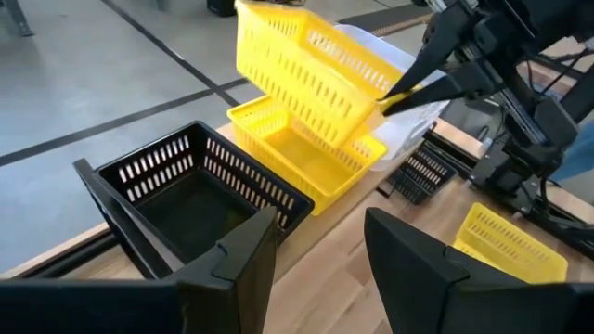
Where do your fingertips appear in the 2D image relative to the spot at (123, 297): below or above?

In the 2D image, the fingertips are above the spot at (123, 297).

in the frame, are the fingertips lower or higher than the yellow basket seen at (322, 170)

The fingertips are lower in the frame.

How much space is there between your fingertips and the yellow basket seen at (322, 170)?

I estimate 10.9 inches.

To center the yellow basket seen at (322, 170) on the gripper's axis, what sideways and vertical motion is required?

Go 0.7 inches to the right and 3.0 inches down.

